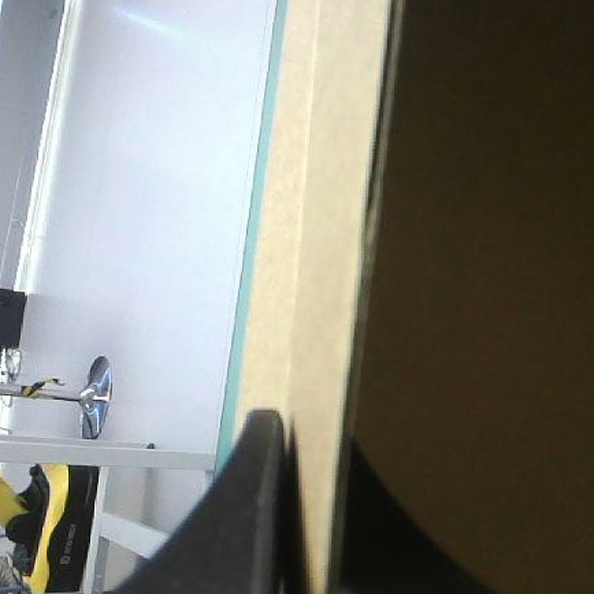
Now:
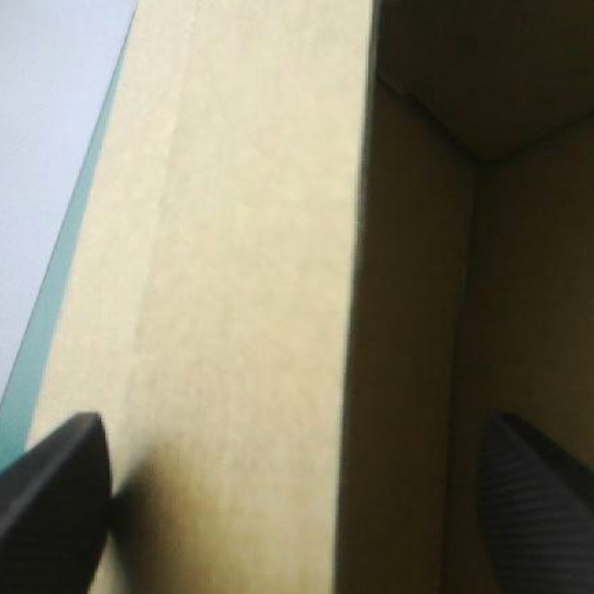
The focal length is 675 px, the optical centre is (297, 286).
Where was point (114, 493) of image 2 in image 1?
on the gripper
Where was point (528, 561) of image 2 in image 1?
on the gripper
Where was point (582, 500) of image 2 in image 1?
on the gripper
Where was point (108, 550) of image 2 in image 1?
on the gripper
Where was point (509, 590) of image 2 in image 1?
on the gripper
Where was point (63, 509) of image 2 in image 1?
on the gripper
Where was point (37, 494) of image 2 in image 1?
on the gripper
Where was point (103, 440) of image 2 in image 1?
on the gripper
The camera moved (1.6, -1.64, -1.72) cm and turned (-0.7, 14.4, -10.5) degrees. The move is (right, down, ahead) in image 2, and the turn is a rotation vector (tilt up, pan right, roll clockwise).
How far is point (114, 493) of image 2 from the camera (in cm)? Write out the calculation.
Match in image 1: it moves with the camera, so can't triangulate
Depth by eye ~ 12.4 cm
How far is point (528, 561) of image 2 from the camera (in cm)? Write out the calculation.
Match in image 1: it moves with the camera, so can't triangulate
Depth by eye ~ 10.0 cm
